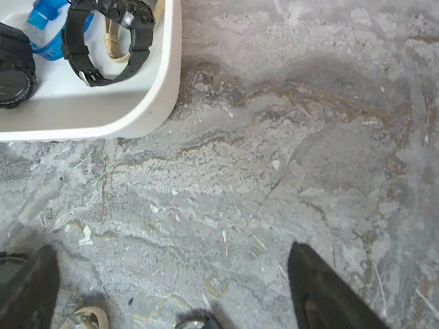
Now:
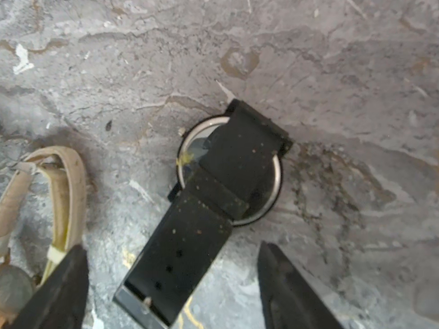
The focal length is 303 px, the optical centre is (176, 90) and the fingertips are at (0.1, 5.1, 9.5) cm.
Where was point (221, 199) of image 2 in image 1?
out of view
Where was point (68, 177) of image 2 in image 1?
out of view
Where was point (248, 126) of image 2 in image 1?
out of view
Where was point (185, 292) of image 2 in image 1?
out of view
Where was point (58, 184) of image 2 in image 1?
out of view
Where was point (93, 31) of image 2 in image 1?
[134, 234]
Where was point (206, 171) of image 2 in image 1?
out of view
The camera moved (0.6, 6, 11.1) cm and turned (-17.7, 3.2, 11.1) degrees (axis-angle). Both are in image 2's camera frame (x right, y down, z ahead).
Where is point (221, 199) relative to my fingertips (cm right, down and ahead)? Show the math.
In image 1: out of view, so can't triangulate
Estimated depth ≈ 10.9 cm
Right of the camera ≈ 1.6 cm
Down from the camera ≈ 3.7 cm
Offset = (right, down, depth) - fingertips = (1.6, 3.7, 10.9) - (0.1, 5.1, 9.5) = (1.5, -1.4, 1.4) cm
Between the fingers? no
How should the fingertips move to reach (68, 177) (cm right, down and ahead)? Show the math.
In image 1: out of view, so can't triangulate
Estimated depth ≈ 13.0 cm
Right of the camera ≈ -4.6 cm
Down from the camera ≈ 3.5 cm
Offset = (right, down, depth) - fingertips = (-4.6, 3.5, 13.0) - (0.1, 5.1, 9.5) = (-4.7, -1.6, 3.5) cm
Between the fingers? no
